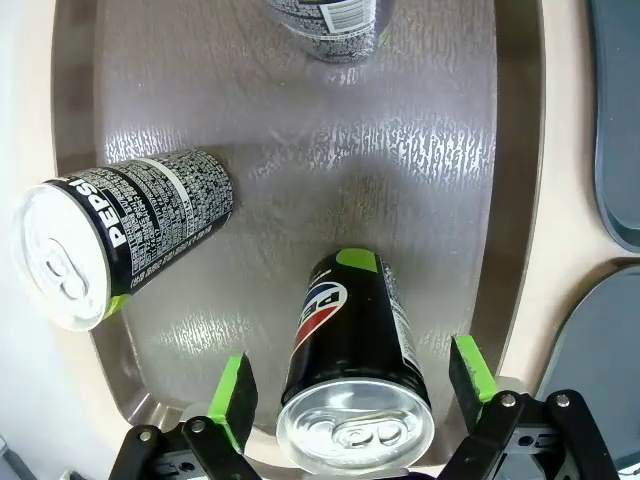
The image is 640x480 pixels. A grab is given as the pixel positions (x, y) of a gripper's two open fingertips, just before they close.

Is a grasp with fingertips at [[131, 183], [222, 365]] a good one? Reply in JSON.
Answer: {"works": false, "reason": "finger_hits_object"}

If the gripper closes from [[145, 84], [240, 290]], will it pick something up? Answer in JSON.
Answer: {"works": false, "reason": "misses"}

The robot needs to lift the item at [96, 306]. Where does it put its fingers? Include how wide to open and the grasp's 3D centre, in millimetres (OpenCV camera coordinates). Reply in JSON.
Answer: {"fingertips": [[67, 149], [146, 314]], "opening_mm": 74, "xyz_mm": [-84, -4, 123]}

